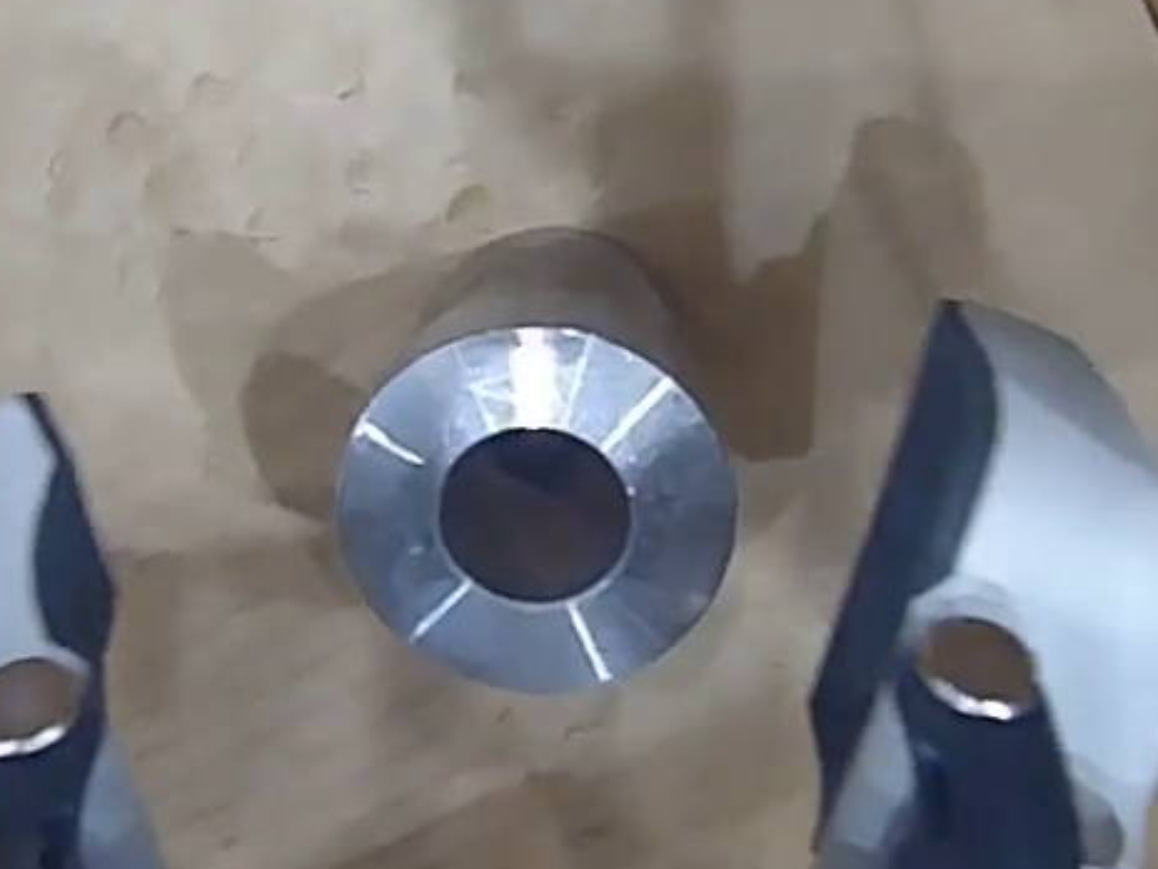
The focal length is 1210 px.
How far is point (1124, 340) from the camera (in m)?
0.161
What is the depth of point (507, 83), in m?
0.155
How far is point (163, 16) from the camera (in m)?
0.155
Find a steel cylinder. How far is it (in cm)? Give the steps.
Location: (537, 623)
Opposite edges: (401, 367), (718, 593)
Size in pixels = √((718 − 401)² + (593 − 367)²) = 389 px
Actual size ≈ 4.0 cm
Depth = focal length × actual size ÷ size in pixels = 1210 × 4.0 ÷ 389 = 12.4 cm
